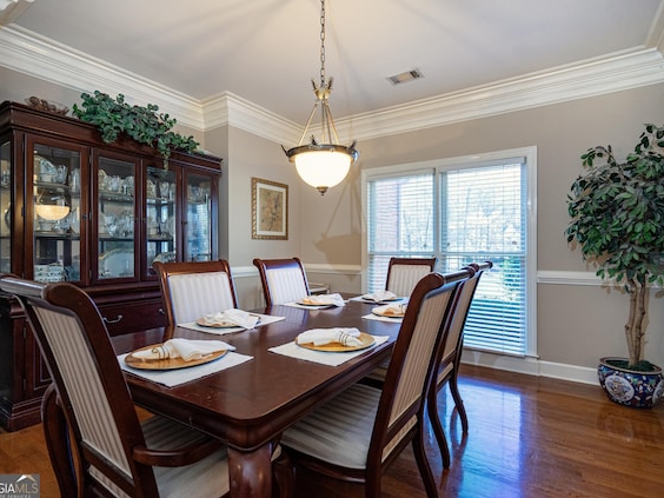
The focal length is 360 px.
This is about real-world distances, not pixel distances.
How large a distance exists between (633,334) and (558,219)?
1.03 m

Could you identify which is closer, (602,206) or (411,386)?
(411,386)

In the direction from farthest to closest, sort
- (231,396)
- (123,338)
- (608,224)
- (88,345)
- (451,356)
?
(608,224) → (451,356) → (123,338) → (231,396) → (88,345)

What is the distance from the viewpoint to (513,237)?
3.26m

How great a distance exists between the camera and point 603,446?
2.01 meters

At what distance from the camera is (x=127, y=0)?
223 cm

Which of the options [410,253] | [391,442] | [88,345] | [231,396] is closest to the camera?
[88,345]

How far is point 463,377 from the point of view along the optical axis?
10.3 ft

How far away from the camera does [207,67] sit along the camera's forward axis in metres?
3.05

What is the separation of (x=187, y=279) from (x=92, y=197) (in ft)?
3.86

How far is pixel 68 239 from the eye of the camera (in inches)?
102

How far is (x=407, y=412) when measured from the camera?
1372 mm

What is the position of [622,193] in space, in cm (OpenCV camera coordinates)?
(198, -38, 242)

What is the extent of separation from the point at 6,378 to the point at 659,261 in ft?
14.8

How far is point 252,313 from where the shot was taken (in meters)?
2.15

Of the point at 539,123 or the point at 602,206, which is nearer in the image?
the point at 602,206

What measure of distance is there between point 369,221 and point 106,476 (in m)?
3.37

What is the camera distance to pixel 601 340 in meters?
2.91

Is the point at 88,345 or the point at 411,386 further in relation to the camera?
the point at 411,386

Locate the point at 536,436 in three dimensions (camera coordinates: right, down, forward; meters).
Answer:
(1.23, 1.13, 2.15)

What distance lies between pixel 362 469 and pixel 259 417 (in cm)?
53

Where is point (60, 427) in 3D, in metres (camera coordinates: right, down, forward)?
(-0.94, 0.62, 1.28)

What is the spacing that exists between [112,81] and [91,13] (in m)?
0.83
